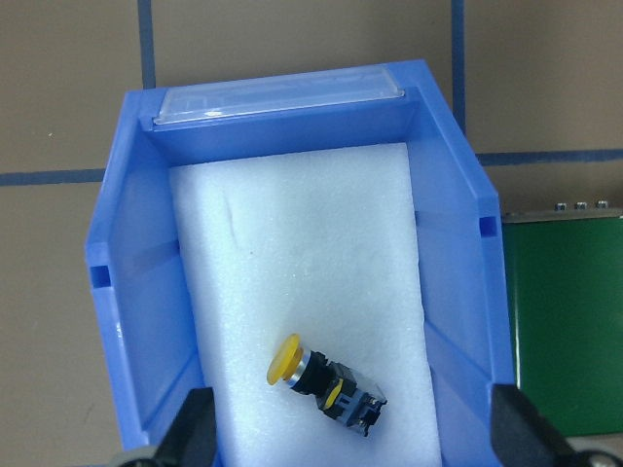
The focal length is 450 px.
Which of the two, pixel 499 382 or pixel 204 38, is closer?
pixel 499 382

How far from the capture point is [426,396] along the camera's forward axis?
34.3 centimetres

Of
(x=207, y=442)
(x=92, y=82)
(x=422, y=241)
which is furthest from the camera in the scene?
(x=92, y=82)

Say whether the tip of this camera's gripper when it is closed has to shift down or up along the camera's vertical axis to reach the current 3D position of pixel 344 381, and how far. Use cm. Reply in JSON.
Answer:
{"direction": "down", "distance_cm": 4.1}

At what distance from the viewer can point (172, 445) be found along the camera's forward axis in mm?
112

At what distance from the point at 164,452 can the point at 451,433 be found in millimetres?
257

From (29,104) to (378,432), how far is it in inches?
14.30

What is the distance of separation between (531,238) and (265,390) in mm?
214

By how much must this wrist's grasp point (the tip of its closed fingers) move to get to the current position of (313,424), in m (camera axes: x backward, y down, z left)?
(-0.179, 0.085, 0.013)

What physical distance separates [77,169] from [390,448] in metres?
0.321

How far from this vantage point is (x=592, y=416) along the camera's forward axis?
0.997 feet

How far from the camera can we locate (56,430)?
364 millimetres

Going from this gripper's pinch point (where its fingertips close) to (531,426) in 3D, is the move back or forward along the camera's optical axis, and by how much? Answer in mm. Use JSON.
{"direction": "back", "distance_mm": 42}

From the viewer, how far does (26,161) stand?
345mm

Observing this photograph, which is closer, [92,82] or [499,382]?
[499,382]

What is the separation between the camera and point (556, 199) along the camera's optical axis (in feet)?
1.200

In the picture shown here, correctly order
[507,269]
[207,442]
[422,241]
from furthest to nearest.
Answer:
[422,241]
[507,269]
[207,442]

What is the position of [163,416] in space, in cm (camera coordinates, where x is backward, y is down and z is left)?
(-25.5, 10.3, 8.5)

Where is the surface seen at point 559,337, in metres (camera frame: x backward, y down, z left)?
(-0.300, 0.068, -0.163)

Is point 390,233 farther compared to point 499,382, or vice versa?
point 390,233

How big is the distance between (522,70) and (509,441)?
1.030 feet

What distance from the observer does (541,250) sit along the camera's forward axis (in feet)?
0.966

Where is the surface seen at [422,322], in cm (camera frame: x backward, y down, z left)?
(-33.8, 6.5, -8.1)

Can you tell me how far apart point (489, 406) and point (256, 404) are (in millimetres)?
173

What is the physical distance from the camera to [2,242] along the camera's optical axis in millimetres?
349

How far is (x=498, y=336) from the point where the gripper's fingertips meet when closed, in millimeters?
103

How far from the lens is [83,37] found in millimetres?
339
